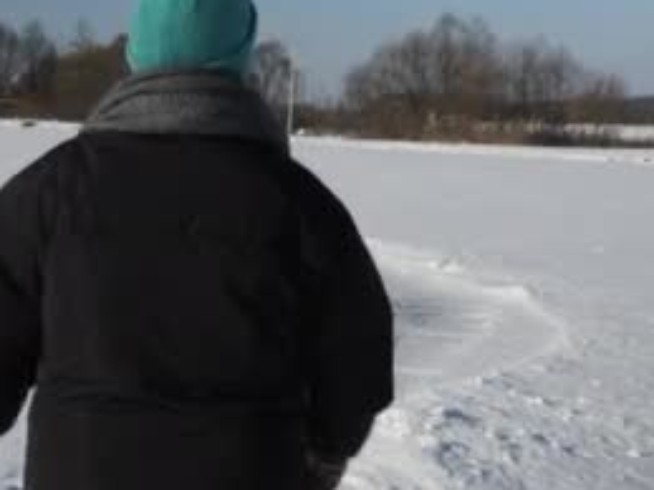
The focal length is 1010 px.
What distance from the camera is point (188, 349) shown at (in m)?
1.53

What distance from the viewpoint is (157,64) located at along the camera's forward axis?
1594 mm

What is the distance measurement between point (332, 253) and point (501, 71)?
67673 millimetres

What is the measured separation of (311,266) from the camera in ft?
5.25

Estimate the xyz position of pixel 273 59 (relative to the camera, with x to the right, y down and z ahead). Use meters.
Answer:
(-2.27, -7.76, 42.60)

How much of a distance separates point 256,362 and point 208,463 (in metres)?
0.18

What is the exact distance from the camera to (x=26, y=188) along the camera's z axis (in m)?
1.53

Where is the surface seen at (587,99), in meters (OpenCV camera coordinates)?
(15.15, -8.54, 62.97)

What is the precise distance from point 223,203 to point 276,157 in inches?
5.7

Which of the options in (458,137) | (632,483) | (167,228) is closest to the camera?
(167,228)

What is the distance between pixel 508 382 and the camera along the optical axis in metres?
5.53

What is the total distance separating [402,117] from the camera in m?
58.0

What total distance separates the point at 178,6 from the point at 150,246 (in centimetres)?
39

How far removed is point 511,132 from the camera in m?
49.9

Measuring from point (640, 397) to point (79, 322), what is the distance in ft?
14.7

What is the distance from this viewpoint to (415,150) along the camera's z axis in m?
33.0

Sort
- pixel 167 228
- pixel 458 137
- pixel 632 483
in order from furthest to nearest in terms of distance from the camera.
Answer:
pixel 458 137 → pixel 632 483 → pixel 167 228

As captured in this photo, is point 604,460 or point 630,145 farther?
point 630,145

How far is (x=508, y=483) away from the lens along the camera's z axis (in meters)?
3.99

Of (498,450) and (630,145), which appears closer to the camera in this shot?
(498,450)

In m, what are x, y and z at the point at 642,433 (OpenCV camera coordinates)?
(1.43, 0.87, 4.84)

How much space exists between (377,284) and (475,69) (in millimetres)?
67076

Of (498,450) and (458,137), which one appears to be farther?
(458,137)
